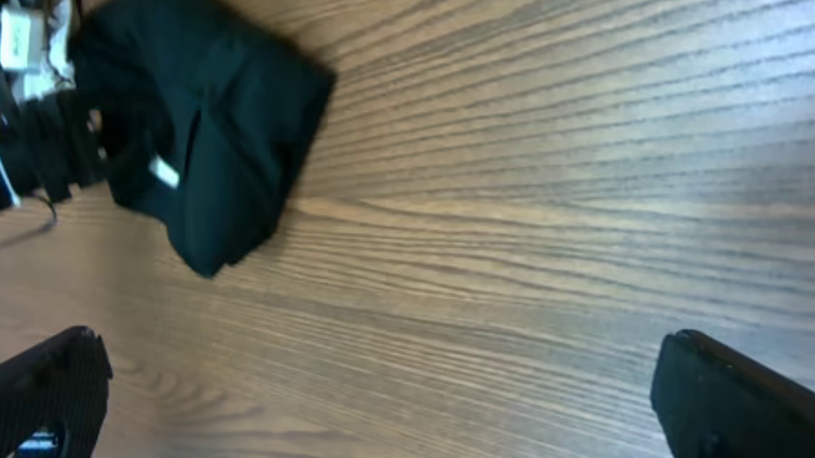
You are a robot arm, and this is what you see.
Q1. What is the remaining forward travel for the fingers to reach the black fabric at 210,95?
A1. 11.7 inches

Q2. How far to the left or right of where the gripper is pointing is the black fabric at 210,95?
A2. left: 4.5 inches

